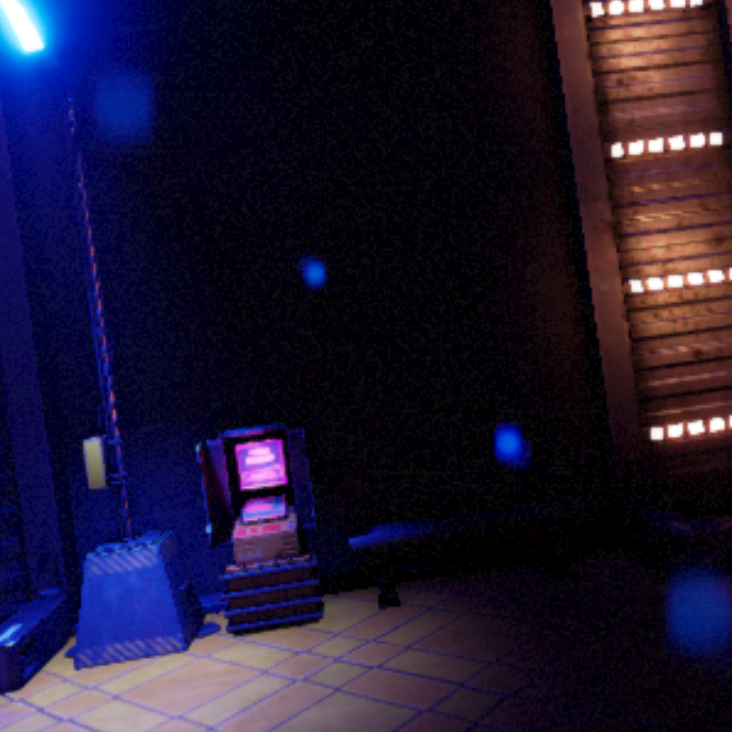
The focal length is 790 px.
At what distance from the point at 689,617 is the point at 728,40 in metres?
6.68

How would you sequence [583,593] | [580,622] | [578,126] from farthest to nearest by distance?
1. [578,126]
2. [583,593]
3. [580,622]

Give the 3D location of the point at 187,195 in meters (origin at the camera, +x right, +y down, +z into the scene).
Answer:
(-2.05, -2.00, 9.18)

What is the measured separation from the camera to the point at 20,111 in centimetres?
910

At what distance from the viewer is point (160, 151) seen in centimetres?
916

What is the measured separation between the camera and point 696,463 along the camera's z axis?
30.2ft

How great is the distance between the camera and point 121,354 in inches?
361

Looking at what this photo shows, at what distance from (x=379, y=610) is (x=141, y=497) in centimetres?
311

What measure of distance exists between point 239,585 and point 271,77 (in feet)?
18.8

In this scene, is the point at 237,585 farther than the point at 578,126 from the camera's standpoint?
No

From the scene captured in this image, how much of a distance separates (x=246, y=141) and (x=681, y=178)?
5.19 metres

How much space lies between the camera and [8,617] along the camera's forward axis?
29.3 ft

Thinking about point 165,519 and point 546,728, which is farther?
point 165,519

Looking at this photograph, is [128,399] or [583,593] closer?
[583,593]

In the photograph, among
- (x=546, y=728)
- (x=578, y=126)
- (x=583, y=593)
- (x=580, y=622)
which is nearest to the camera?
(x=546, y=728)

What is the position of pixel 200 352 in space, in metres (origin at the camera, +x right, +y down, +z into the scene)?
(-1.90, -0.17, 9.20)

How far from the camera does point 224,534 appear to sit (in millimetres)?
8234

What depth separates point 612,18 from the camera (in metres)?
9.17

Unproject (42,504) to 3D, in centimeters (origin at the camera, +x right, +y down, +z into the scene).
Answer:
(-349, 149, 874)

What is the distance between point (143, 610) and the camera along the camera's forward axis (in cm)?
772

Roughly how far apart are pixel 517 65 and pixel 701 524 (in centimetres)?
565

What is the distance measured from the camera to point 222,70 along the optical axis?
30.1 feet

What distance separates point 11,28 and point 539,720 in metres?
7.25
